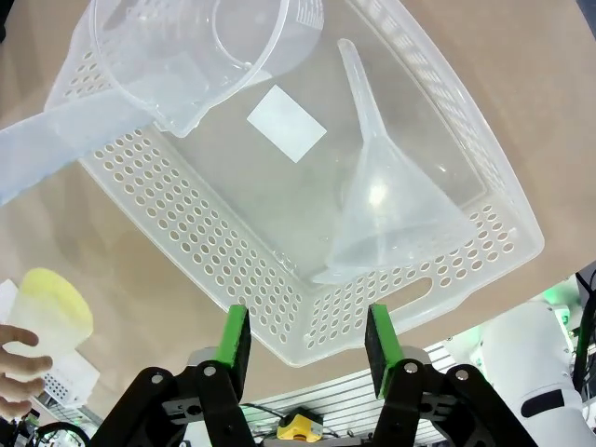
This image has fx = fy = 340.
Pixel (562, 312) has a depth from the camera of 15.6 in.
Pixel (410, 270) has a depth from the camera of 9.8 in.
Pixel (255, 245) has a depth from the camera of 11.7 in.
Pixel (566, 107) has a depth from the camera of 7.3 in.
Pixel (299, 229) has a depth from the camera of 11.3 in.
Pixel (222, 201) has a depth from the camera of 11.4 in.
